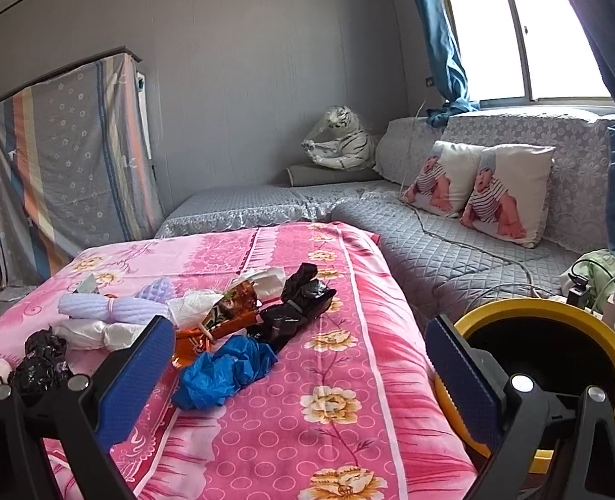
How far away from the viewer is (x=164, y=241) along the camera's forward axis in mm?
722

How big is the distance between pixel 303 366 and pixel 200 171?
240.8 centimetres

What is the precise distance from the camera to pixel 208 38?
2.04 meters

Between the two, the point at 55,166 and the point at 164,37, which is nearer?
the point at 55,166

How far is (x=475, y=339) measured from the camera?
36.5 centimetres

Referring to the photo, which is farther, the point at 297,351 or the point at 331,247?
the point at 331,247

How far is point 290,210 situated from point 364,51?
5.806 ft

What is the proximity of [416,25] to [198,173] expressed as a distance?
224.7 cm

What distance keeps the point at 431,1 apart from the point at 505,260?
1906 mm

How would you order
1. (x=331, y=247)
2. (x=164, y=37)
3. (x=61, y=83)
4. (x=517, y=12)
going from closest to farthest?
(x=331, y=247) < (x=517, y=12) < (x=61, y=83) < (x=164, y=37)

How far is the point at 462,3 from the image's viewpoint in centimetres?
152.5

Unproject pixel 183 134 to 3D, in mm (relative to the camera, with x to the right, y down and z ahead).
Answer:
(-1018, -931, 2270)

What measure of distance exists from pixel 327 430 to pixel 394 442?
0.05m

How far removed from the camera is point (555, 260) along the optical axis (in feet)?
2.39

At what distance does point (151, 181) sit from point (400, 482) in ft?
7.56

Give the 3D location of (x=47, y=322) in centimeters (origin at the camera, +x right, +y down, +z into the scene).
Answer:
(-43.0, 13.2, 37.3)

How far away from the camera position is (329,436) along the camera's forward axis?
0.665 feet

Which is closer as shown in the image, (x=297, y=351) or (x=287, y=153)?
(x=297, y=351)

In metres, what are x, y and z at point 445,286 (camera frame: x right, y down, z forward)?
(0.337, 0.094, 0.701)

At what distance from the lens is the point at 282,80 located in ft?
7.47

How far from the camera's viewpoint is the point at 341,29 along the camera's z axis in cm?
220.0

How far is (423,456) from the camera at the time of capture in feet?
0.58

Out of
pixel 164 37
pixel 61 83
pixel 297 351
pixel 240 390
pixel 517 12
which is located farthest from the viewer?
pixel 164 37
